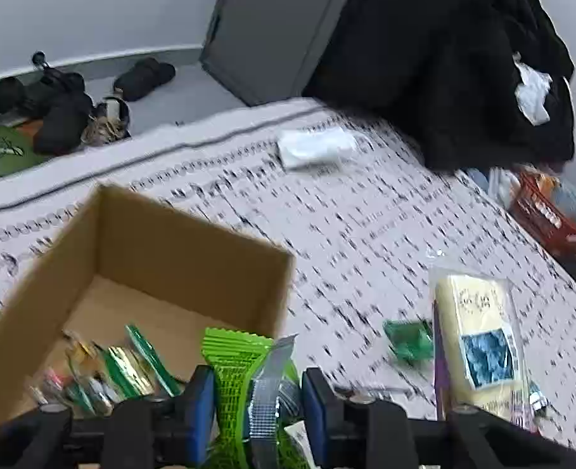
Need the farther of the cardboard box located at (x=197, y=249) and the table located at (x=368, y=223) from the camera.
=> table
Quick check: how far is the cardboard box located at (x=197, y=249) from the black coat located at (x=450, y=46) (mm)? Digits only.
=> 481
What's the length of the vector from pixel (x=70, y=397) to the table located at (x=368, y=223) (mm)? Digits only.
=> 379
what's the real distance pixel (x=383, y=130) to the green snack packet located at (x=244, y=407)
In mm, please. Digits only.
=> 632
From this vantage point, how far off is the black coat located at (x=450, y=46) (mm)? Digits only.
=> 601
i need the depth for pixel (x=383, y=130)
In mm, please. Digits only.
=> 701
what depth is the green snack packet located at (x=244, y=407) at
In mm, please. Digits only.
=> 126
